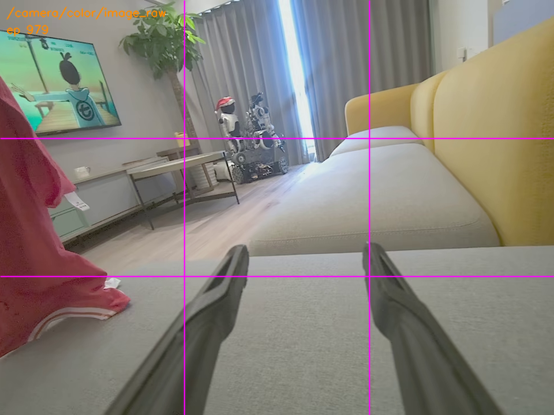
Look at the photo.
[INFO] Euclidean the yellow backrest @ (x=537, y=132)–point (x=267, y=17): 390 centimetres
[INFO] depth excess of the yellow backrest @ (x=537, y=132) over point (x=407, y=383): 35 centimetres
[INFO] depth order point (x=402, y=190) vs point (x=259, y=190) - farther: point (x=259, y=190)
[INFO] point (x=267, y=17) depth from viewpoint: 360 centimetres
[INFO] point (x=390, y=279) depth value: 8 centimetres
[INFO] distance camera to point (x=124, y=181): 256 centimetres
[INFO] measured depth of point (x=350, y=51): 339 centimetres
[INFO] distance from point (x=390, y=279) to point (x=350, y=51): 388 centimetres
